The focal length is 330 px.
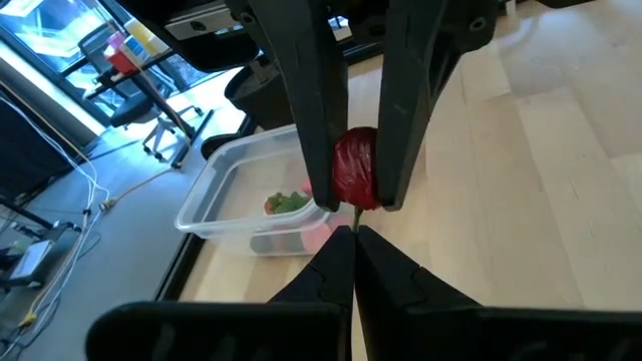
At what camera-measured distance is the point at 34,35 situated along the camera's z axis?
3.250 m

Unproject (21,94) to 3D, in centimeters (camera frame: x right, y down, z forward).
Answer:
(-312.3, -92.0, 332.3)

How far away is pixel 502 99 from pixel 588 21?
14.6 centimetres

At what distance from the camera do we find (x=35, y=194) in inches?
147.28

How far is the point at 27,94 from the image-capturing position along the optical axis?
3.354m

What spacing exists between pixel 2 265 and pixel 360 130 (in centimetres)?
362.3

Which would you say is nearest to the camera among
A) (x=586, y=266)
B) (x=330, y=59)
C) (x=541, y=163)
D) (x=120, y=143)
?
(x=330, y=59)

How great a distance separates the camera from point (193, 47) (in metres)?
0.146

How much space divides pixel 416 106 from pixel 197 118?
318.4 cm

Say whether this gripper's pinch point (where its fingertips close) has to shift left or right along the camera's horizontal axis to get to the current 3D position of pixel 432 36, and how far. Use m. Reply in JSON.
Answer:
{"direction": "right", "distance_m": 0.020}

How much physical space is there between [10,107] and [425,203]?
14.350 ft

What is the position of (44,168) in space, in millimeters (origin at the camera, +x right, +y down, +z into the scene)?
(-3073, -163, 3532)

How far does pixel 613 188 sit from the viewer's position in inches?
9.53

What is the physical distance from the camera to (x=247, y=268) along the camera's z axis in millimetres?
366

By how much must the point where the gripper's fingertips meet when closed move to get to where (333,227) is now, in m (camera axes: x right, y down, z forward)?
(-0.001, 0.021, 0.194)

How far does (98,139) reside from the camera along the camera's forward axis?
3.883 meters

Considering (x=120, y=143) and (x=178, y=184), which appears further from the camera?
(x=120, y=143)

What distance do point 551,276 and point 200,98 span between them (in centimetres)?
353.0

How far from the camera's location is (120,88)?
2.854m

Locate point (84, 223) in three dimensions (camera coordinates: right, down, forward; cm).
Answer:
(-203.9, 33.5, 274.0)

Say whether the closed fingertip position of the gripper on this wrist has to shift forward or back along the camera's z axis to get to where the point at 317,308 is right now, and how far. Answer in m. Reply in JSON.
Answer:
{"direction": "back", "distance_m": 0.074}

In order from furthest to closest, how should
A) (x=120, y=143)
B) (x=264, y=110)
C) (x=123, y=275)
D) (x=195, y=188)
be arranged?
(x=120, y=143) > (x=123, y=275) > (x=264, y=110) > (x=195, y=188)

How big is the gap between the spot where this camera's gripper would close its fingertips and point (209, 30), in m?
0.110

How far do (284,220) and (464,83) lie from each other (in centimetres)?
29.0

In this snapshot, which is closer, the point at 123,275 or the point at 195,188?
the point at 195,188

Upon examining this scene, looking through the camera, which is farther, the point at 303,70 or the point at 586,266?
the point at 586,266

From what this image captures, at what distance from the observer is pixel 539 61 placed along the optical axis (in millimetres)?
364
